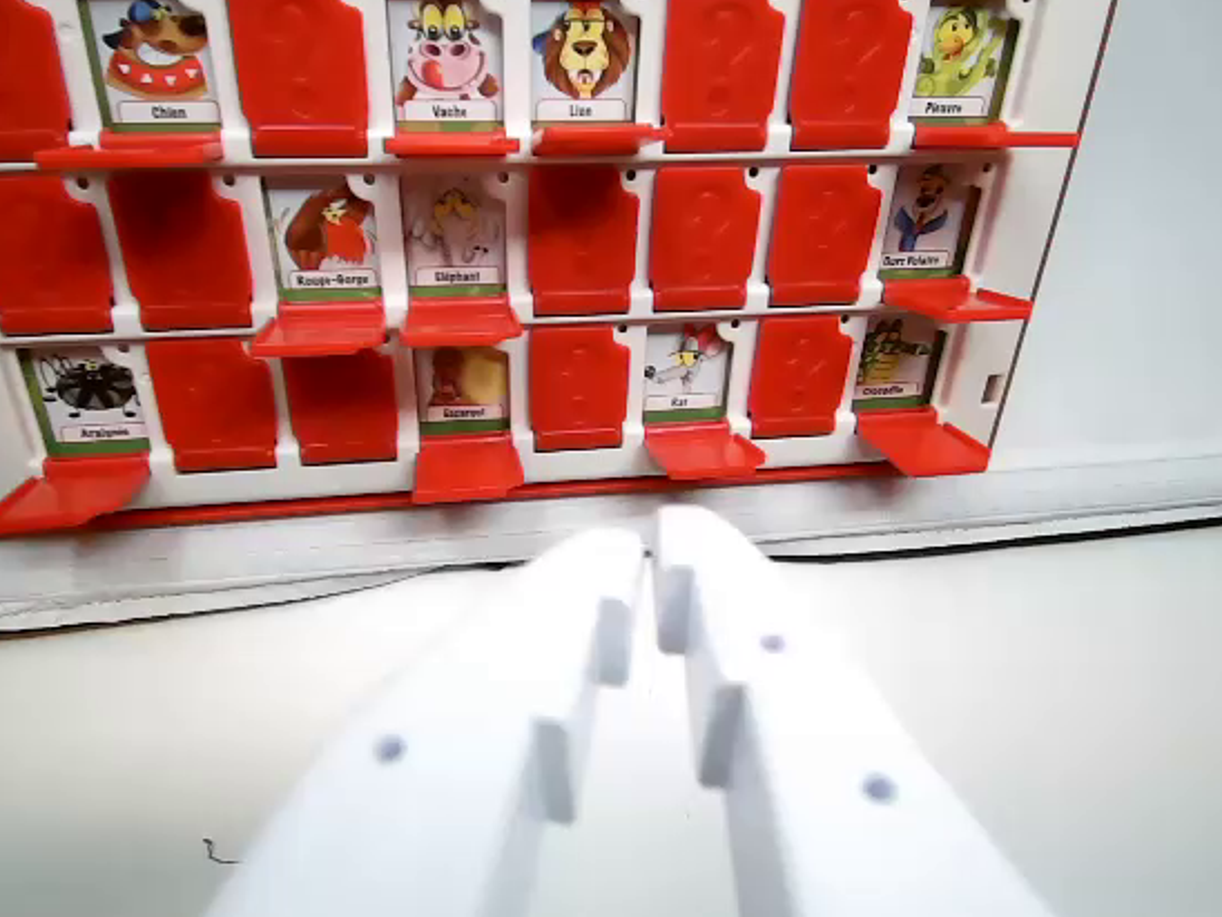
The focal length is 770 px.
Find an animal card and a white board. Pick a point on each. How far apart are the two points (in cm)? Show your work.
Animal card: pixel (687, 367), depth ~ 21.9 cm
White board: pixel (594, 460), depth ~ 22.4 cm
Difference in the image plane ~ 3.8 cm
Depth difference = 22.4 - 21.9 = 0.5 cm
Distance = sqrt(difference in the image plane**2 + depth difference**2) = sqrt(3.8**2 + 0.5**2) = 3.8 cm
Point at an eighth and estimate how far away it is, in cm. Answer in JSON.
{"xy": [922, 440], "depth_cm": 22.3}
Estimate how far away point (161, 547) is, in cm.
21.7
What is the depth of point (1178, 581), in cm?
26.1
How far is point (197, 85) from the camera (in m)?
0.174
